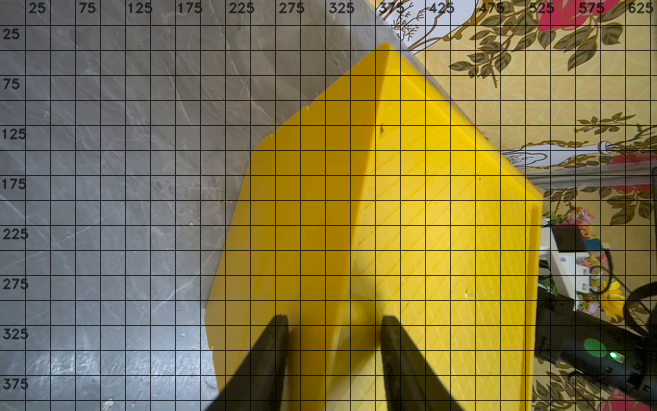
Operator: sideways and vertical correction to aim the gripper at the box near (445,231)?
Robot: 6.2 cm to the right, 1.8 cm up.
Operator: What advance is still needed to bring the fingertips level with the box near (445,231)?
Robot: Around 4.1 cm.
